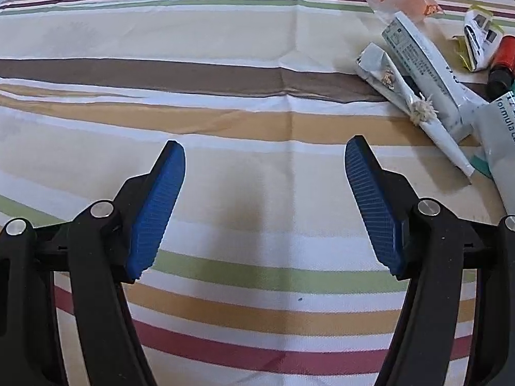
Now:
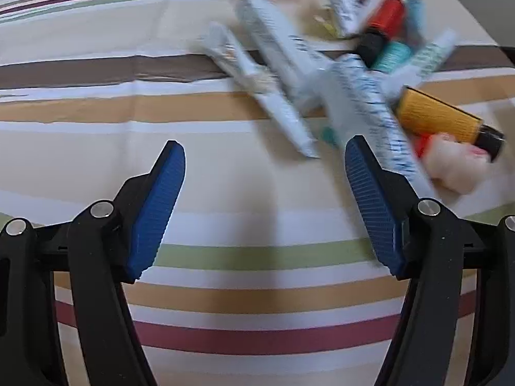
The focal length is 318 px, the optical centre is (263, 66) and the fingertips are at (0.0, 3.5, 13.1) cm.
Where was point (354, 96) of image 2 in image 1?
[514, 129]
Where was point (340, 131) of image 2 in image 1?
[491, 160]
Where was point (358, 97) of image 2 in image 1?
out of view
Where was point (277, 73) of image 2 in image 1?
[432, 101]
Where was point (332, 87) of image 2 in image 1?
[492, 120]
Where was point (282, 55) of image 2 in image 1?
[439, 85]
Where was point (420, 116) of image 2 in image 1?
out of view
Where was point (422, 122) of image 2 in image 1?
out of view
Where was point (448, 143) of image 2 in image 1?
out of view
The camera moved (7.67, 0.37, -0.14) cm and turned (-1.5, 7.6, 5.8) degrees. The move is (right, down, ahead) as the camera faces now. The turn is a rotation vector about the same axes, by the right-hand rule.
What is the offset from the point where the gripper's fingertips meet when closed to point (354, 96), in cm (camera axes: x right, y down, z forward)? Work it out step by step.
In image 1: (514, 129)
Lens distortion: too large to triangulate
Depth ≈ 15.2 cm
Right of the camera ≈ 4.5 cm
Down from the camera ≈ 1.5 cm
From the fingertips = (right, down, depth) − fingertips = (4.5, 1.5, 15.2) − (0.0, 3.5, 13.1) = (4.5, -2.0, 2.1) cm
If I closed now, would that point be between the fingertips? no
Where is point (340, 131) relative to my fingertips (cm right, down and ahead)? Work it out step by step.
In image 1: (491, 160)
Lens distortion: too large to triangulate
Depth ≈ 15.9 cm
Right of the camera ≈ 4.0 cm
Down from the camera ≈ 3.4 cm
From the fingertips = (right, down, depth) − fingertips = (4.0, 3.4, 15.9) − (0.0, 3.5, 13.1) = (4.0, -0.1, 2.8) cm
If I closed now, would that point be between the fingertips? no
